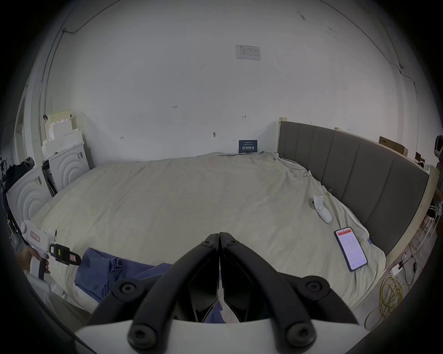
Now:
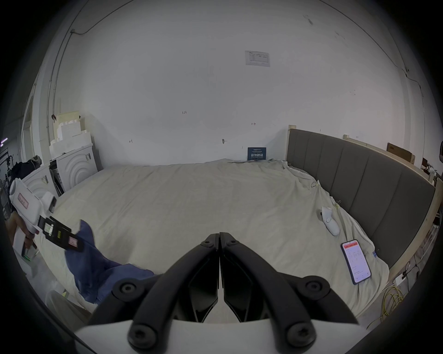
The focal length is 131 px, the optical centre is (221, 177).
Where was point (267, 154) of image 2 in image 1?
[258, 146]
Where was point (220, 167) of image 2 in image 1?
[211, 160]
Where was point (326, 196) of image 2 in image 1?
[317, 185]
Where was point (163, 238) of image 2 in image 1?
[156, 230]
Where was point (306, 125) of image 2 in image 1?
[297, 118]
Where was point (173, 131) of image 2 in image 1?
[164, 126]
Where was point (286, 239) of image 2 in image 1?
[278, 227]
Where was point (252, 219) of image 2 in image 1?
[244, 208]
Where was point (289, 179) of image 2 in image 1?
[280, 170]
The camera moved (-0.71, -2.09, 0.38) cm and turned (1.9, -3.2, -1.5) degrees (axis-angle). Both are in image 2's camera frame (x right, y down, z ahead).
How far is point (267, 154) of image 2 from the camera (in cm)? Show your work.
Match in image 1: (258, 146)
Lens distortion: small
With the camera's turn undone = (258, 146) rotated by (-1.9, 3.2, 1.5) degrees = (266, 151)
Parallax in y = 151 − 154 = -3 px, too small to triangulate
Depth ≈ 118.5 cm
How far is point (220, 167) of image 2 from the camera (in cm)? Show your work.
Match in image 1: (211, 160)
Lens distortion: small
With the camera's turn undone = (211, 160) rotated by (-1.9, 3.2, 1.5) degrees = (219, 164)
Parallax in y = 164 − 167 = -3 px, too small to triangulate
Depth ≈ 100.6 cm
